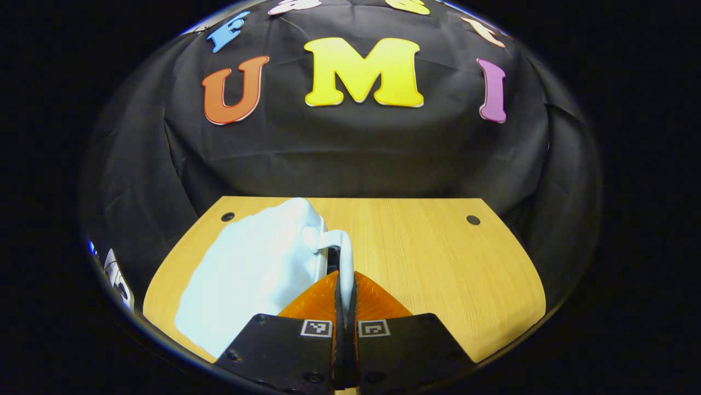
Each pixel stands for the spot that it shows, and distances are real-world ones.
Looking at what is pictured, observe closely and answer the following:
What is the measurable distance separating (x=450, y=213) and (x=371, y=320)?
53.6 centimetres

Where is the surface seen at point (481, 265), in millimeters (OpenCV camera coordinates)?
(326, 183, 306)

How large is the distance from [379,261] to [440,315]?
0.19 meters

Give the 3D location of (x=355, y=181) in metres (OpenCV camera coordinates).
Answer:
(0.019, -0.068, 0.567)

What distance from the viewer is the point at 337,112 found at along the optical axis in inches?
17.13

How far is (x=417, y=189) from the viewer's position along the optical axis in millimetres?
576

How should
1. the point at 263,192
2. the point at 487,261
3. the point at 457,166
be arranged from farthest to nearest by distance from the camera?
the point at 263,192 > the point at 457,166 > the point at 487,261

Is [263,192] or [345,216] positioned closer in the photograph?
[345,216]

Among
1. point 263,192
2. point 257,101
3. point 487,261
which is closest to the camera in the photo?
point 487,261

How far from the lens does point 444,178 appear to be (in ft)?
1.77

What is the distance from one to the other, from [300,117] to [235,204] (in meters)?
0.42

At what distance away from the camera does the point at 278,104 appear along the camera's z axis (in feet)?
1.39

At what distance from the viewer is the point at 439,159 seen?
1.645 feet

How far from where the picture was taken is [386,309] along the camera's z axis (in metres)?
0.08

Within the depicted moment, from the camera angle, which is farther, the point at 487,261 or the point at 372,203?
the point at 372,203

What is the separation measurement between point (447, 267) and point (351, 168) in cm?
42.1

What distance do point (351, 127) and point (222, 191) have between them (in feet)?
2.02

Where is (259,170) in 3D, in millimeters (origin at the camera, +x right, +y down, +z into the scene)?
(-318, -118, 549)

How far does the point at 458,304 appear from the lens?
23.2 centimetres

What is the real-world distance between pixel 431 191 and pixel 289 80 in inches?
24.92

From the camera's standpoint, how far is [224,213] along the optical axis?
1.634 ft

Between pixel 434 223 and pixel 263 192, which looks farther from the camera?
pixel 263 192

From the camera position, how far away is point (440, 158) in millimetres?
500
